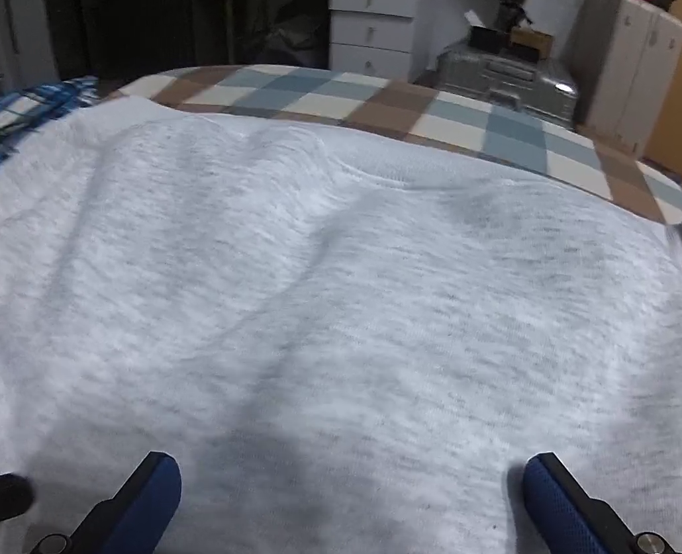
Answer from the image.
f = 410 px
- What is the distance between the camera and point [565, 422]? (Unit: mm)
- Looks like 110 millimetres.
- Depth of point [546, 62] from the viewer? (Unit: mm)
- Maybe 1296 millimetres.
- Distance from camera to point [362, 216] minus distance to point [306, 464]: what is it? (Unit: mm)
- It's 75 millimetres deeper.
